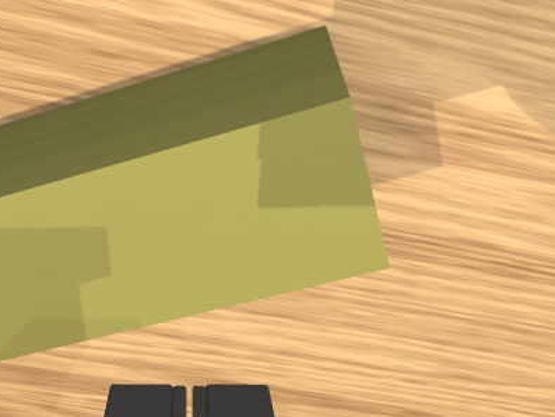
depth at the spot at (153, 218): 12.8 centimeters.
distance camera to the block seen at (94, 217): 12.6 centimeters.
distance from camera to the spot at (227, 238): 13.3 centimeters.
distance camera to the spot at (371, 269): 14.2 centimeters.
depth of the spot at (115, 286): 13.7 centimeters.
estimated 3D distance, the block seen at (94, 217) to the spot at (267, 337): 7.3 centimeters.
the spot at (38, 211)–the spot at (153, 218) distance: 1.9 centimeters.
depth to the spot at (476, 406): 21.4 centimeters.
